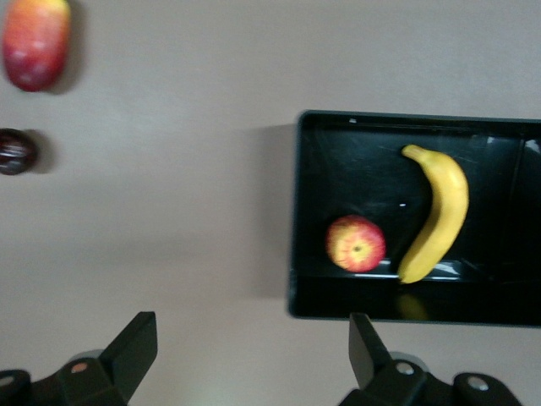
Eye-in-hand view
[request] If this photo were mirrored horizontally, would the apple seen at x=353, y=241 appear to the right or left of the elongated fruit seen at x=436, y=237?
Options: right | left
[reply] right
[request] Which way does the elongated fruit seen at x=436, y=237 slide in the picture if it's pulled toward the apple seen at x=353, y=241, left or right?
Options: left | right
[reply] left
